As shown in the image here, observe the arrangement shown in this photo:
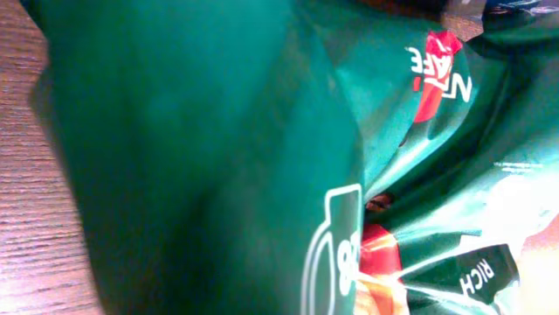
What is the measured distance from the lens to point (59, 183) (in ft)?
0.32

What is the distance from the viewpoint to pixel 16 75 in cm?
8.6

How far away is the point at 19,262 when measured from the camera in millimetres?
100

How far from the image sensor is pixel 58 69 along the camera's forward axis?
8.9 centimetres

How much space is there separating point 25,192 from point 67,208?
13 mm

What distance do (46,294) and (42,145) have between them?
5.8cm

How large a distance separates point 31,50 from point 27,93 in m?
0.01

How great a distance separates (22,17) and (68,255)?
82mm

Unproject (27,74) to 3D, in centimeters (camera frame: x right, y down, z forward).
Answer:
(-7.8, -2.6, 8.7)

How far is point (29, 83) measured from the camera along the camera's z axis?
8.8cm

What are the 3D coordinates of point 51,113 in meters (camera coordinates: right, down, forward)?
(-0.075, -0.015, 0.092)

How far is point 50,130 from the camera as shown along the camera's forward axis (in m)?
0.09

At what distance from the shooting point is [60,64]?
8.9cm

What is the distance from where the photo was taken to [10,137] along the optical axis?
8.9 centimetres

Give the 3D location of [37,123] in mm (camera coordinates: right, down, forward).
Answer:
(-79, -11, 91)

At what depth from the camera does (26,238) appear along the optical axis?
99 millimetres
